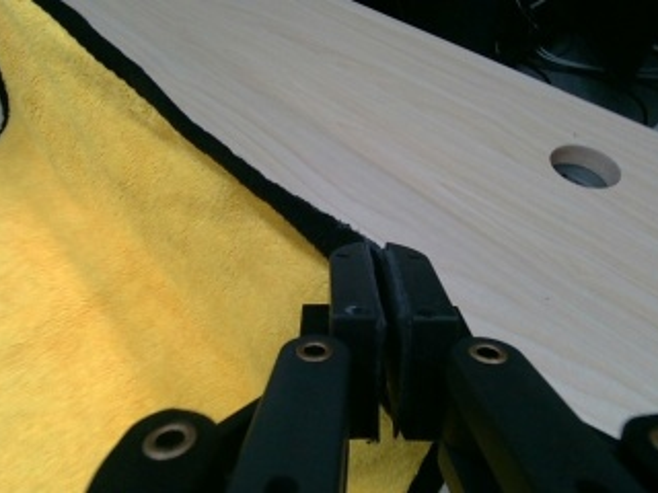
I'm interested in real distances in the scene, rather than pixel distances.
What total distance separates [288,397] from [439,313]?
1.22 inches

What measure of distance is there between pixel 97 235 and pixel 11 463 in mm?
123

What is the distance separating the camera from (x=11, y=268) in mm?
256

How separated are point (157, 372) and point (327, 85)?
28.4 cm

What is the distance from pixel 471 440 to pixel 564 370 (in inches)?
7.43

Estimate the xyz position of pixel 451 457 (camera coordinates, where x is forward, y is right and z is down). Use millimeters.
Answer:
(72, 20, 34)

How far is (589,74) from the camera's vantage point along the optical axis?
66.45 inches

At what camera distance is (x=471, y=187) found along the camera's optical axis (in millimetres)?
312

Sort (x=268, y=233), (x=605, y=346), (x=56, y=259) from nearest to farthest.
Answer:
(x=268, y=233) < (x=605, y=346) < (x=56, y=259)

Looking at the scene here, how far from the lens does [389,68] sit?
1.359 ft

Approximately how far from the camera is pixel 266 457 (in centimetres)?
5.1

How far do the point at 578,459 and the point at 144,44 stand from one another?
501 mm

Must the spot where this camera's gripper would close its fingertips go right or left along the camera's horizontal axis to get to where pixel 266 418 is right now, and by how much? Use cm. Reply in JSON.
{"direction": "left", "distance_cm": 1.7}

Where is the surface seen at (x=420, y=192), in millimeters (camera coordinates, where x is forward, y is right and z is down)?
(309, 63, -38)

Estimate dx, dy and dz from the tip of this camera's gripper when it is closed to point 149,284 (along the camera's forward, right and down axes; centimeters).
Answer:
(12.8, -10.6, 1.4)

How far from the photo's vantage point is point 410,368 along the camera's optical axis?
0.251ft

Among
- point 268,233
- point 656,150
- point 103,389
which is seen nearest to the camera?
point 268,233

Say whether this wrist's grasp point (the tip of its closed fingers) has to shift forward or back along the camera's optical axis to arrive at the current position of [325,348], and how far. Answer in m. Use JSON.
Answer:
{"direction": "back", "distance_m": 0.041}

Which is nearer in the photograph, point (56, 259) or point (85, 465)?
point (85, 465)

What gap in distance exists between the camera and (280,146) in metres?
0.338

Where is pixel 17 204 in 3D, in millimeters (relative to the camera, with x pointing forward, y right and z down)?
(287, -201, -27)

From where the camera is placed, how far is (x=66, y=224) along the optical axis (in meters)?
0.272

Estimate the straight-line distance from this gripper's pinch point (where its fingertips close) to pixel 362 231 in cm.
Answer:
17.4

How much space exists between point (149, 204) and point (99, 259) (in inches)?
2.46

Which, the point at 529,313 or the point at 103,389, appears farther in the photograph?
the point at 529,313

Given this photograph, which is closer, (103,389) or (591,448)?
(591,448)

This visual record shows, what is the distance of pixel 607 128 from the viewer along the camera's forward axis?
35.9cm
